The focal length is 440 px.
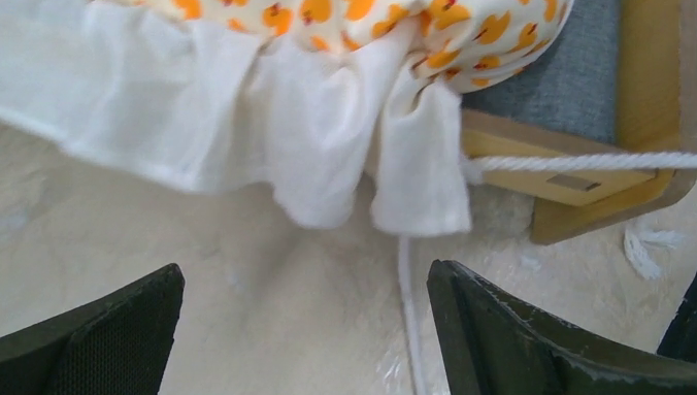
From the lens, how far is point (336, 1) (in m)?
0.16

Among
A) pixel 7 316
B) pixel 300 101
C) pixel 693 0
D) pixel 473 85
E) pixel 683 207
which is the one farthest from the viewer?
pixel 683 207

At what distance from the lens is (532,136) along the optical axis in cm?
19.0

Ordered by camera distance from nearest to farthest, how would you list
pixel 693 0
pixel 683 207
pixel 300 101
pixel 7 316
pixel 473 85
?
pixel 300 101
pixel 473 85
pixel 693 0
pixel 7 316
pixel 683 207

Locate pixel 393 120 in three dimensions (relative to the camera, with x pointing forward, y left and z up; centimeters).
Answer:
(16.0, -1.6, 2.8)

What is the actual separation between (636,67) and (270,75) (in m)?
0.18

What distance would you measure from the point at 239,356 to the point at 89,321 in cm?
17.0

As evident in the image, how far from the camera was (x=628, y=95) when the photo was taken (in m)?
0.22

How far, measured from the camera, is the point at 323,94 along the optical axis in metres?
0.16

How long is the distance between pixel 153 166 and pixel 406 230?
0.10m

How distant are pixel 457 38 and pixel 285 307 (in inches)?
6.77

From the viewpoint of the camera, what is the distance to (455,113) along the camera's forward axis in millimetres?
167

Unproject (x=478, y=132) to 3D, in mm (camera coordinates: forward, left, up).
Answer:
(186, -54, 27)

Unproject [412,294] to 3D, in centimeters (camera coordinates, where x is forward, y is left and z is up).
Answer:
(26.9, -3.9, -5.8)

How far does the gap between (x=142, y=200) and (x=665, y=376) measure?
0.858 feet

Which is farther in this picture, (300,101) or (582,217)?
(582,217)

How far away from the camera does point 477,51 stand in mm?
173

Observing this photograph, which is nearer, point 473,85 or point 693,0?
point 473,85

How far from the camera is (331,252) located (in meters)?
0.27

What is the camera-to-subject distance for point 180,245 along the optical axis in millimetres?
257

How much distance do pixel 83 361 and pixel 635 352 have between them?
103mm

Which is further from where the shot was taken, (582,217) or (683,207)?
(683,207)

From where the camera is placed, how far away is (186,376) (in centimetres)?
24.1
